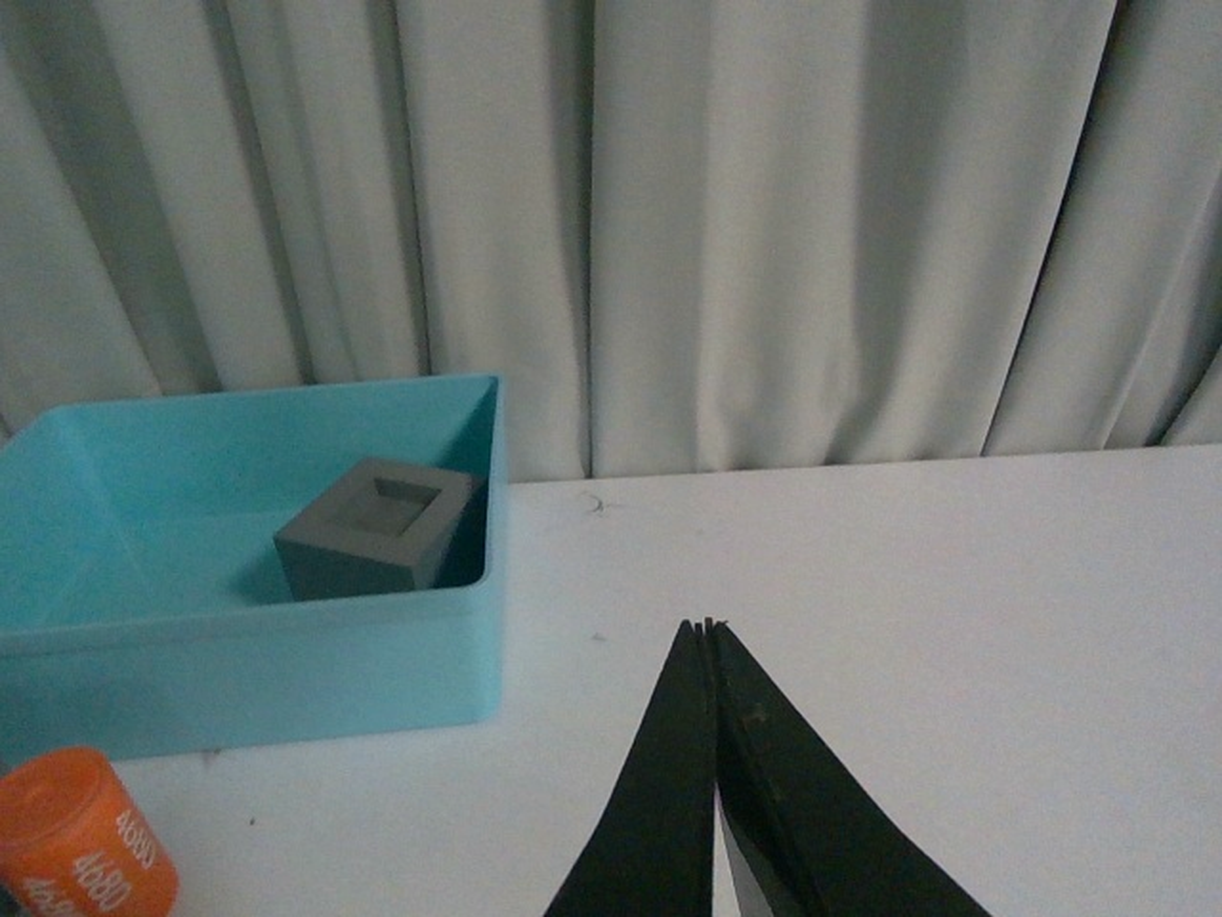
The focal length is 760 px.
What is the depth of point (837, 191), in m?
0.502
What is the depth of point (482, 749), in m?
0.402
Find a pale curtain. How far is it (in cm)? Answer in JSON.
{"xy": [764, 213], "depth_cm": 50.5}
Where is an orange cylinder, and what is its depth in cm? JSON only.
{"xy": [77, 839], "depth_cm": 28.2}
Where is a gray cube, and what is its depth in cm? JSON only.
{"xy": [375, 533], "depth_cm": 42.0}
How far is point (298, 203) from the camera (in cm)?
47.3
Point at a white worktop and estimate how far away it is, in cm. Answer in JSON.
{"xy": [919, 574], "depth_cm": 51.1}
